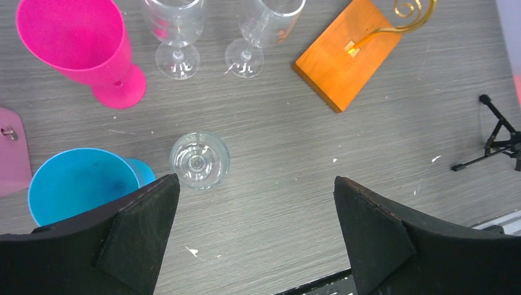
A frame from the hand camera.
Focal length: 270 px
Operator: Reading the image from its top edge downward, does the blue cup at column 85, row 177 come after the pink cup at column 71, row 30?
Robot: yes
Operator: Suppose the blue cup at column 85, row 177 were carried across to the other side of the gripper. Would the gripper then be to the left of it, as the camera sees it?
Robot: yes
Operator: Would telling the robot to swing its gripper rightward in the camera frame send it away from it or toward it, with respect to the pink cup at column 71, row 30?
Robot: away from it
